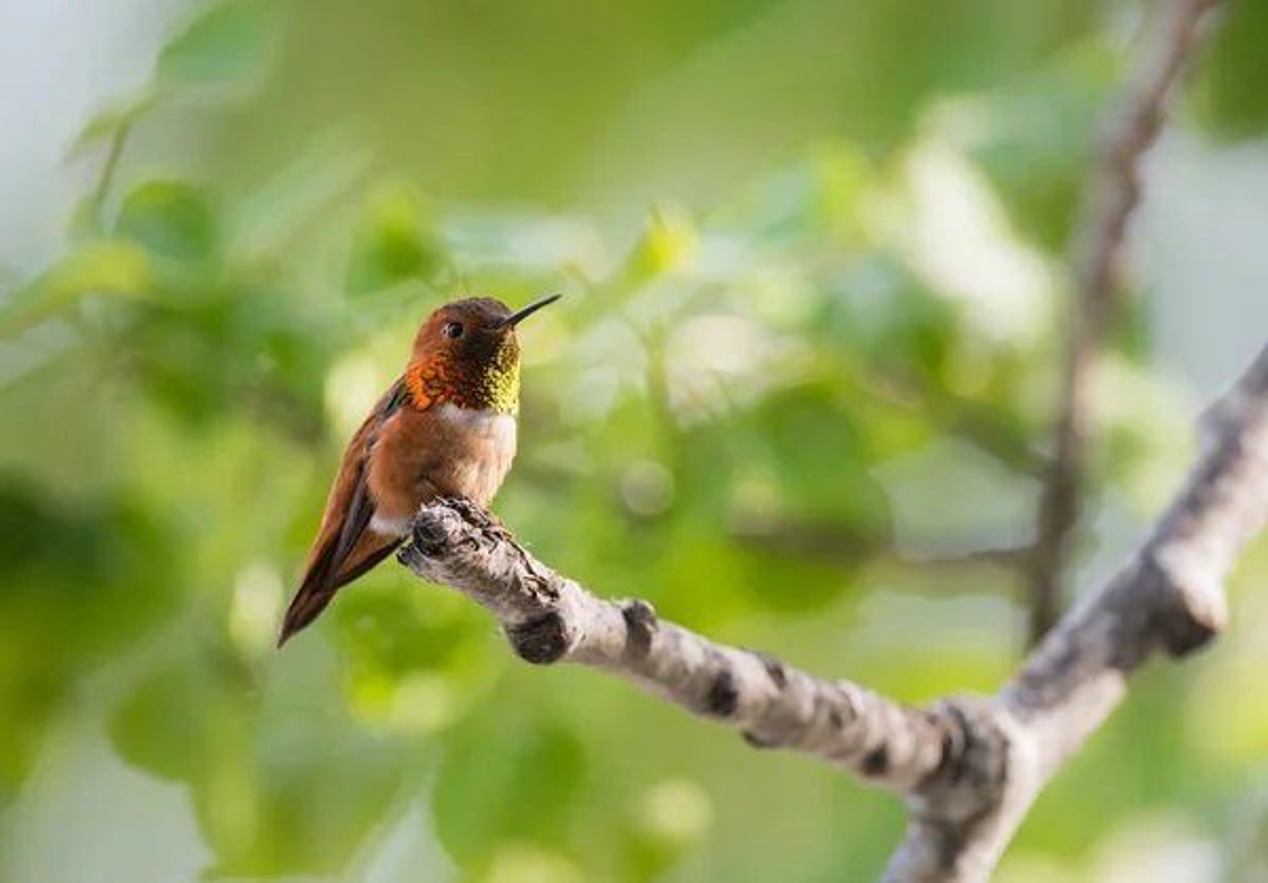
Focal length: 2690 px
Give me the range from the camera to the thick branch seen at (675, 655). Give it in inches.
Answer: I'd say 19.1 in.
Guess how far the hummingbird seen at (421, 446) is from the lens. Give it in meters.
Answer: Roughly 0.452 m.
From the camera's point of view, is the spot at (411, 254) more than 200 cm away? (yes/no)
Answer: no
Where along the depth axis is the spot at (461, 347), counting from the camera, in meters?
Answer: That's 0.461 m.
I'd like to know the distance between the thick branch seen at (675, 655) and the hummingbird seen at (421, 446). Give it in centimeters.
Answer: Estimated: 6.7 cm.
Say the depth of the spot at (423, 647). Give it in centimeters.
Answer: 69.3 cm.
